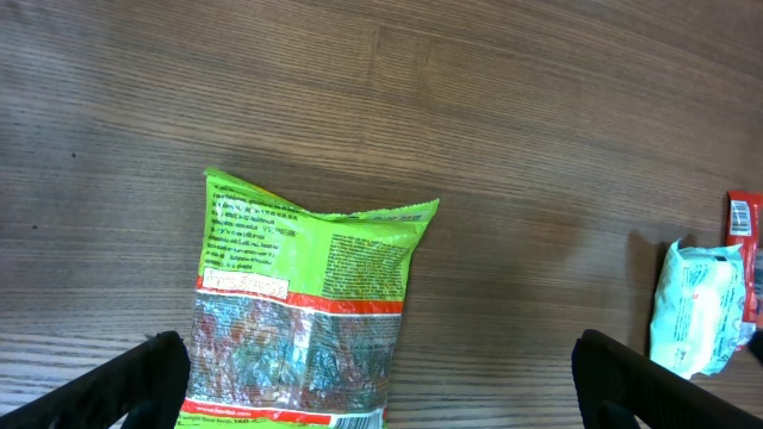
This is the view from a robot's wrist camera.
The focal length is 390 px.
Suppose the small red packet at (745,201) and a cup placed at the exact middle of the image trade positions. Which way does the small red packet at (745,201) travel, right or left?

Left

If the left and right halves of the photo were swapped, would the small red packet at (745,201) end up in the left half?

Yes

